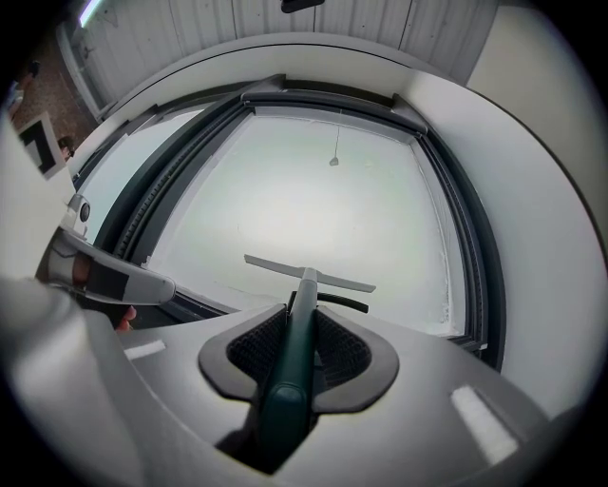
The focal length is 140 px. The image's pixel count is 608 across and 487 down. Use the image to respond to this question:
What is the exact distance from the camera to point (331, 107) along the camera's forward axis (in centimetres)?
43.8

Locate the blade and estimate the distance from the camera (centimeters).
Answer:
[310,273], 16.3 centimeters

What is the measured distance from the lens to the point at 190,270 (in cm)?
24.7

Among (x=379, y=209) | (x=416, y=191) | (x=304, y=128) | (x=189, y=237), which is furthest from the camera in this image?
(x=304, y=128)

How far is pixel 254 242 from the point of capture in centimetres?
28.2

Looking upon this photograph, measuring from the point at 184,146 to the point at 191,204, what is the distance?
0.187 metres

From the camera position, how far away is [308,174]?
14.65 inches

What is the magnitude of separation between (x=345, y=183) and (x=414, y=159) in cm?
39.5

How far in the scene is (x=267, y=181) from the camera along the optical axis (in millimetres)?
354

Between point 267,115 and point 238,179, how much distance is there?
0.428 metres

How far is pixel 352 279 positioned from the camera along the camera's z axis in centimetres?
26.4

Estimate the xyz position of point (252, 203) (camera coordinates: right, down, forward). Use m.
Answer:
(-0.128, -0.085, 0.322)

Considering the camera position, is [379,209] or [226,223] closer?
[226,223]

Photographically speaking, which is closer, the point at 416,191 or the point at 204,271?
the point at 204,271

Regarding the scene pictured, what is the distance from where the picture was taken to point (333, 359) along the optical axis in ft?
0.247

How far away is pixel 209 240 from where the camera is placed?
0.277 m

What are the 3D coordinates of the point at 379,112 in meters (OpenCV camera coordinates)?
(0.284, -0.494, 0.419)

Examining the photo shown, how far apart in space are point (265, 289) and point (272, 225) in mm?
131
